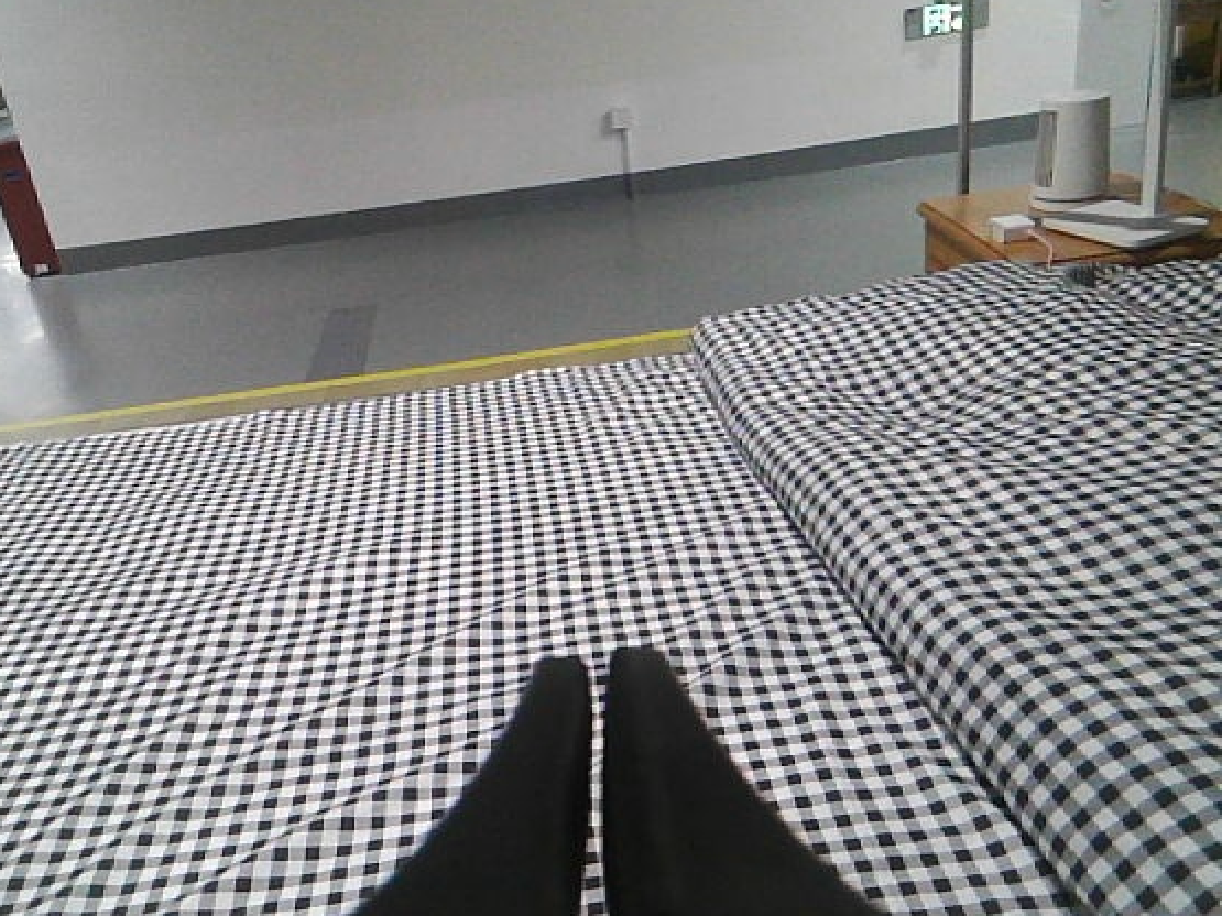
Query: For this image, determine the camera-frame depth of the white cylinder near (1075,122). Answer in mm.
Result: 1867 millimetres
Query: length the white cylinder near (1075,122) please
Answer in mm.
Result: 184 millimetres
